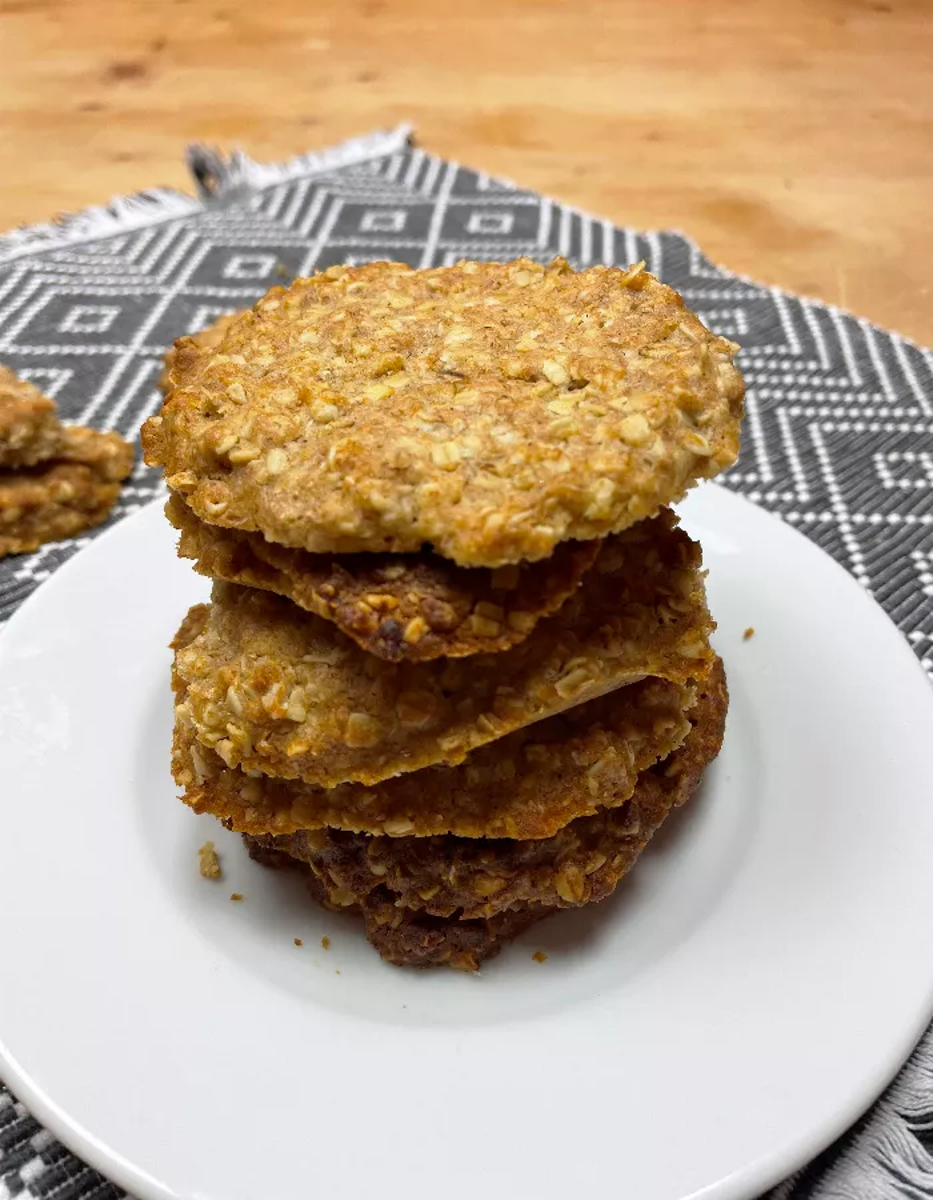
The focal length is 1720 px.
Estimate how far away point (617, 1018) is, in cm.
24.6
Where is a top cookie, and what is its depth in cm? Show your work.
Position in the image: (452, 408)
Opposite edges: (143, 435), (740, 392)
Size in the image = sqrt((740 - 143)^2 + (435 - 392)^2) = 599 px
Physical size: about 8.4 cm
Depth = focal length * physical size / size in the image = 1720 * 8.4 / 599 = 24.1 cm
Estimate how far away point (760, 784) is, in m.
0.281
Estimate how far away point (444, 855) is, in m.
0.255
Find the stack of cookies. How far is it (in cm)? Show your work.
Position in the image: (447, 584)
Opposite edges: (425, 963), (463, 264)
Size in the image = sqrt((463 - 425)^2 + (963 - 264)^2) = 700 px
Physical size: about 10.0 cm
Depth = focal length * physical size / size in the image = 1720 * 10.0 / 700 = 24.6 cm
